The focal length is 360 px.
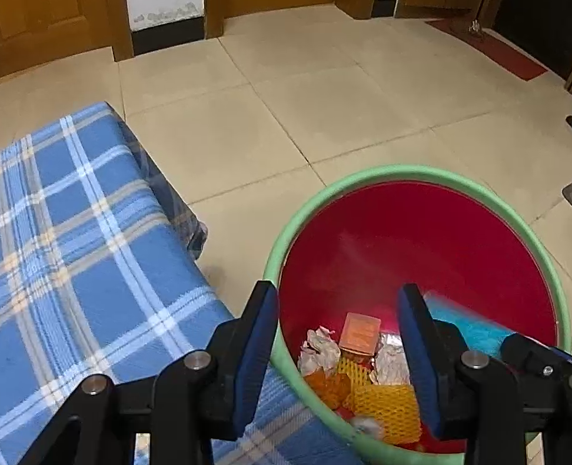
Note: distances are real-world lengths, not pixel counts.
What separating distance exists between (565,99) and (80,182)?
2239mm

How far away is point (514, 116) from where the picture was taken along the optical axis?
131.7 centimetres

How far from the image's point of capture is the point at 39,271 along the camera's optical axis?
0.679 feet

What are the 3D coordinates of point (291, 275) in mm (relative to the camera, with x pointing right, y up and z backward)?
(4, -33, -274)

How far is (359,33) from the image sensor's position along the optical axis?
1.663m

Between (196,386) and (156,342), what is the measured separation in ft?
0.422

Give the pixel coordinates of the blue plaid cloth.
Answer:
(22, 251)

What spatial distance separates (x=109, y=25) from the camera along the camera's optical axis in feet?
4.173

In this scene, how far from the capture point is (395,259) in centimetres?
36.7

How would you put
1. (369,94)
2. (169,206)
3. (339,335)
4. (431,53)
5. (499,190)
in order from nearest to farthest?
1. (339,335)
2. (169,206)
3. (499,190)
4. (369,94)
5. (431,53)

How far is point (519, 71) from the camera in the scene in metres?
1.619

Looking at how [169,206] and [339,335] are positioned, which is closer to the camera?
[339,335]

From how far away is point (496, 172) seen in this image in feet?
3.562

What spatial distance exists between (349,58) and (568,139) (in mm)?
1108

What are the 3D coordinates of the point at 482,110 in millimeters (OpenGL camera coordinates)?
(827, 515, -1312)

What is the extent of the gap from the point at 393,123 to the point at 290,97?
15.41 inches

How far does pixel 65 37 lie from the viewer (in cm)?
136.3

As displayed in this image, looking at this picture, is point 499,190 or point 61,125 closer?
point 61,125
